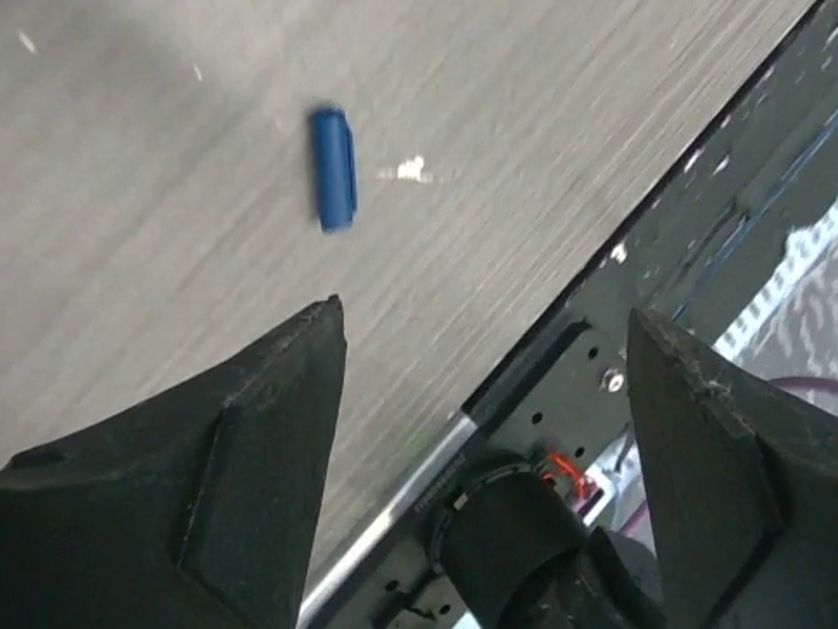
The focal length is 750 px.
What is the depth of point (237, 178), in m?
0.250
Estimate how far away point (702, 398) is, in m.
0.093
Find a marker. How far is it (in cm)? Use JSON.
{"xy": [330, 123], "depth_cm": 25.3}
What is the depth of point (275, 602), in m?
0.101
